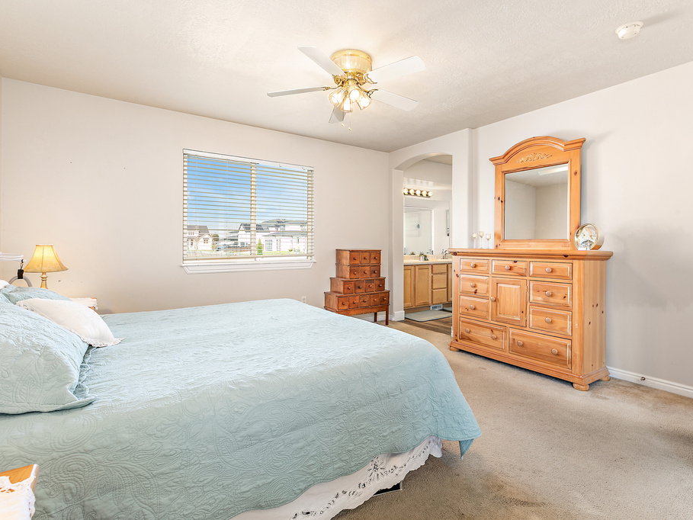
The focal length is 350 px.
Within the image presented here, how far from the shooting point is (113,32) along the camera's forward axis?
94.4 inches

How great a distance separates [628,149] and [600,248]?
0.90 metres

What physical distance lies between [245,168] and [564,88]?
3.47 meters

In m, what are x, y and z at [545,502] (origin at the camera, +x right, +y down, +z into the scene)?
(0.92, 1.12, 1.61)

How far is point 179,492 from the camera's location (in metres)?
1.12

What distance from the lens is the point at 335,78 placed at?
2.53m

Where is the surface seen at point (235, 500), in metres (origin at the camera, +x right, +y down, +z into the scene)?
(-0.38, 0.82, 1.20)

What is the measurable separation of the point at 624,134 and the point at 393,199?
116 inches

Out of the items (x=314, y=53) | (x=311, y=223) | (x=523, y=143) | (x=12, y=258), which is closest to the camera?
(x=314, y=53)

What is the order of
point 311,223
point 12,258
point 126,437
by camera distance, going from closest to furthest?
1. point 126,437
2. point 12,258
3. point 311,223

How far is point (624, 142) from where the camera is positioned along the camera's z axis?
3.10 m

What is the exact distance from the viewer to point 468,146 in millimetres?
4304

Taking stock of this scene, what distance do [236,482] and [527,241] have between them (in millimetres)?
3577

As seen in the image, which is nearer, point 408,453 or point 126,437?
point 126,437

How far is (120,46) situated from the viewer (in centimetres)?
255

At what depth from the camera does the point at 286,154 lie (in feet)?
15.0

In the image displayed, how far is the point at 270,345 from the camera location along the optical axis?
1.85 metres

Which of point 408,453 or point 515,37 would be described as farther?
point 515,37

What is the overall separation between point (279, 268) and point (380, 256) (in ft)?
4.88

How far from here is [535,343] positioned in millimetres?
3163

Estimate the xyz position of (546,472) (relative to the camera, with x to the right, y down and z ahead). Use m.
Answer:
(1.05, 1.11, 1.82)

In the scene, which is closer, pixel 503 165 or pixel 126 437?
pixel 126 437

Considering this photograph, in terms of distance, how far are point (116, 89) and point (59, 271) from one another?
67.2 inches
